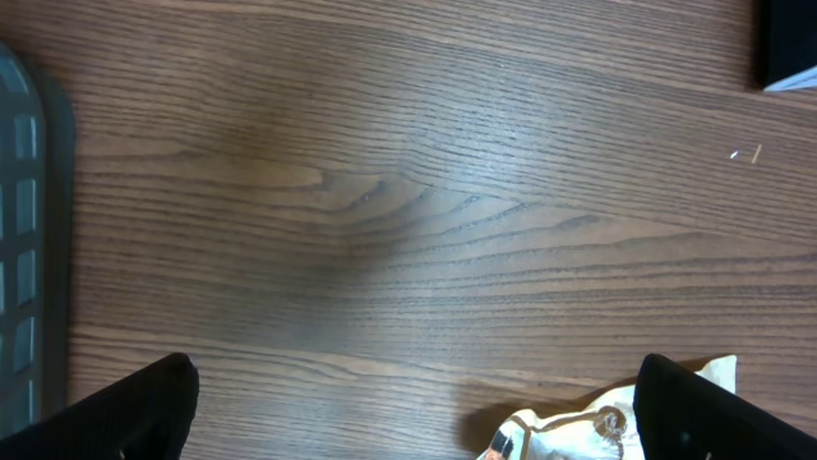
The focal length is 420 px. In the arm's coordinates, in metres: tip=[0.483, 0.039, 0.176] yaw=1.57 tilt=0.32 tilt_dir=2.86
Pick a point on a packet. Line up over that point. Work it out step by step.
Packet: at (600, 428)
Where the gripper would land: (382, 241)
Offset right in the picture: about 0.163 m
Offset up in the picture: about -0.144 m
Picture right, in the arm's axes = (cos(yaw), sin(yaw)) = (cos(1.57), sin(1.57)) = (0.001, 1.000)
Picture up, in the arm's axes = (-sin(yaw), cos(yaw)) = (-1.000, 0.001)
Move = offset right * picture right + offset up * picture up = 0.163 * (0.001, 1.000) + (-0.144) * (-1.000, 0.001) = (0.144, 0.163) m
New position = tip + move = (0.483, 0.039) + (0.144, 0.163) = (0.627, 0.202) m
Length of the move = sqrt(0.144^2 + 0.163^2) = 0.217 m
Lined up before the move (within 0.02 m)? 0.217 >= 0.02, so no
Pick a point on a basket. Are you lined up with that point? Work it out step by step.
Basket: at (26, 192)
Where the gripper would land: (382, 241)
Offset right in the picture: about -0.177 m
Offset up in the picture: about 0.035 m
Picture right, in the arm's axes = (cos(yaw), sin(yaw)) = (cos(1.57), sin(1.57)) = (0.001, 1.000)
Picture up, in the arm's axes = (-sin(yaw), cos(yaw)) = (-1.000, 0.001)
Move = offset right * picture right + offset up * picture up = -0.177 * (0.001, 1.000) + 0.035 * (-1.000, 0.001) = (-0.035, -0.177) m
New position = tip + move = (0.483, 0.039) + (-0.035, -0.177) = (0.448, -0.138) m
Length of the move = sqrt((-0.035)^2 + (-0.177)^2) = 0.180 m
Lined up (within 0.02 m)? 0.180 >= 0.02, so no
